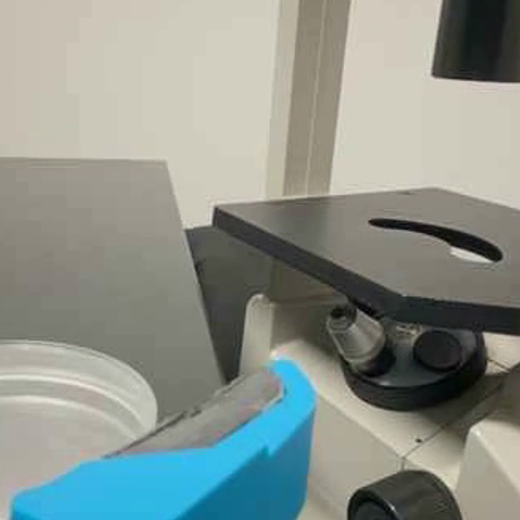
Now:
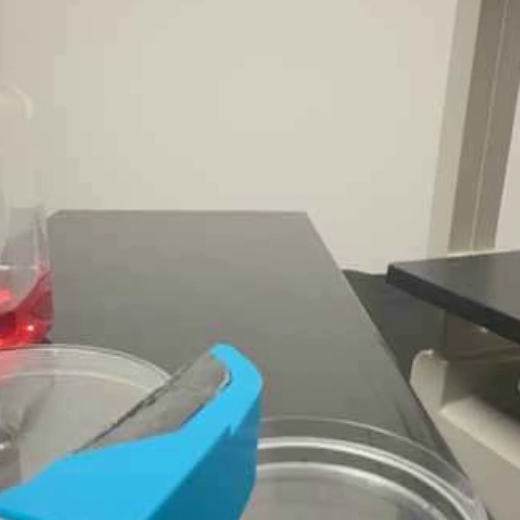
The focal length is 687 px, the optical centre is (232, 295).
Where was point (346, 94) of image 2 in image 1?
[220, 44]
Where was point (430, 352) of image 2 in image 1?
[261, 296]
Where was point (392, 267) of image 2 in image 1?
[217, 209]
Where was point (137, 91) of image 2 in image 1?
out of view
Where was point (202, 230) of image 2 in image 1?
[48, 177]
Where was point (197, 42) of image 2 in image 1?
out of view
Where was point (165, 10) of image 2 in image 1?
out of view
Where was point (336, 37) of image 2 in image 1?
out of view
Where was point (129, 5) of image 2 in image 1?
out of view
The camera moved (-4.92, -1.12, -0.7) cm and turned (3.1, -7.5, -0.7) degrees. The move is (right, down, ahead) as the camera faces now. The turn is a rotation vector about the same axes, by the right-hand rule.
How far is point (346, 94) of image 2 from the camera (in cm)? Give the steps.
In image 1: (220, 44)
Lens distortion: small
Corrected for the turn = (220, 44) rotated by (-3.1, 7.5, 0.7) degrees = (313, 84)
Disparity in x = 313 - 346 = -33 px
Pixels from centre = 313 - 232 = 81 px
Depth = (focal length * move right - pixels from centre * move ahead) / disparity = (687 * (-4.92) - 81 * (-0.7)) / (-33) = (-3380.04 - (-56.7)) / (-33) = -3323.34 / (-33) = 100.7 cm
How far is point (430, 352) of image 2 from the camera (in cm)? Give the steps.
In image 1: (261, 296)
Lens distortion: small
Corrected for the turn = (261, 296) rotated by (-3.1, 7.5, 0.7) degrees = (352, 334)
Disparity in x = 352 - 430 = -78 px
Pixels from centre = 352 - 232 = 120 px
Depth = (focal length * move right - pixels from centre * move ahead) / disparity = (687 * (-4.92) - 120 * (-0.7)) / (-78) = (-3380.04 - (-84)) / (-78) = -3296.04 / (-78) = 42.3 cm
